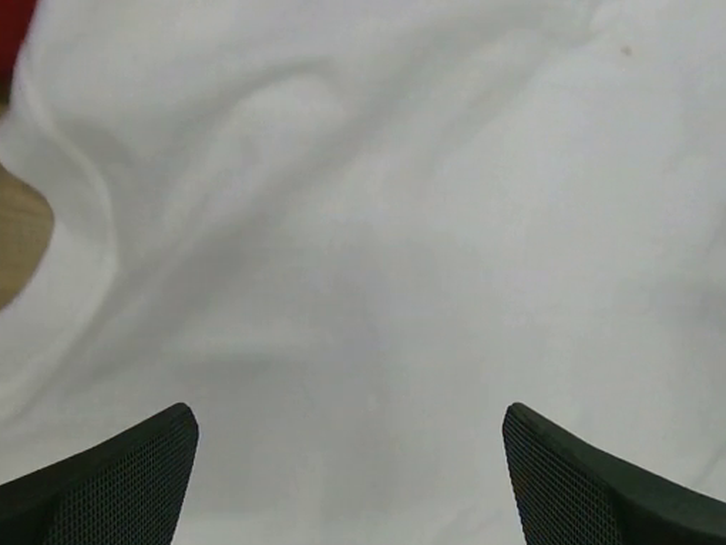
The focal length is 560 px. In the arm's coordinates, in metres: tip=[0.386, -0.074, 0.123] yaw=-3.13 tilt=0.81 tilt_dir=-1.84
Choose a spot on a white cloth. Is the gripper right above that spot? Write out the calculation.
White cloth: pixel (358, 224)
Spot straight below the gripper: (291, 363)
Error right in the picture ≈ 0.031 m
Error up in the picture ≈ 0.061 m
Picture right, in the arm's axes = (cos(yaw), sin(yaw)) = (cos(-3.13), sin(-3.13)) = (-1.000, -0.012)
Picture up, in the arm's axes = (-sin(yaw), cos(yaw)) = (0.012, -1.000)
Move = error right × picture right + error up × picture up = 0.031 × (-1.000, -0.012) + 0.061 × (0.012, -1.000) = (-0.030, -0.061) m
New position = tip + move = (0.386, -0.074) + (-0.030, -0.061) = (0.356, -0.135) m
Distance to move = √((-0.030)² + (-0.061)²) = 0.068 m
Lined up (within 0.02 m)? 0.068 ≥ 0.02, so no
